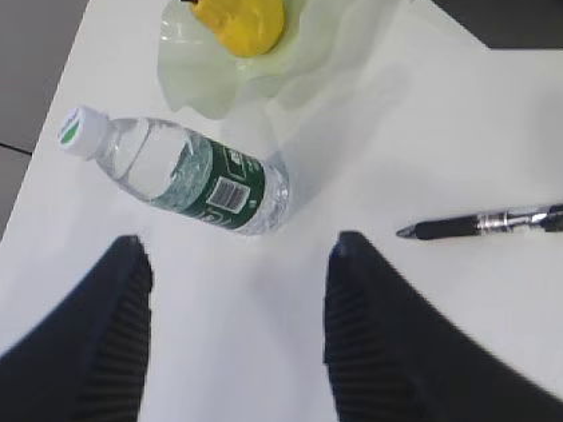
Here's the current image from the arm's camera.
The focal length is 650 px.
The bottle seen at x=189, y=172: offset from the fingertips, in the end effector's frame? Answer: left by 0.024 metres, down by 0.145 metres, forward by 0.287 metres
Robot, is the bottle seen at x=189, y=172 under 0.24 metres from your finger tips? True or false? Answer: false
